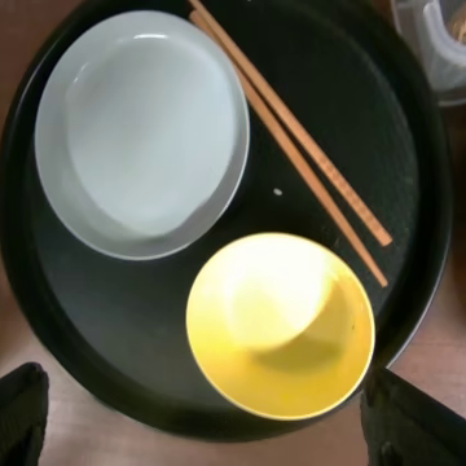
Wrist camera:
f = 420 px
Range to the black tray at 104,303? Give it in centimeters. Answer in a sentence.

Relative to the camera, the black tray at 104,303 sits at a depth of 37.1 centimeters.

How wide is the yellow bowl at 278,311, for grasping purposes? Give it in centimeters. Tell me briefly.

The yellow bowl at 278,311 has a width of 11.9 centimeters.

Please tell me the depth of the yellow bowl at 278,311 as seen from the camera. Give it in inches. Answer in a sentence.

The estimated depth of the yellow bowl at 278,311 from the camera is 12.1 inches.

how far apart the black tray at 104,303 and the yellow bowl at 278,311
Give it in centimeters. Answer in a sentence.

In the real scene, the black tray at 104,303 and the yellow bowl at 278,311 are separated by 15.6 centimeters, point to point.

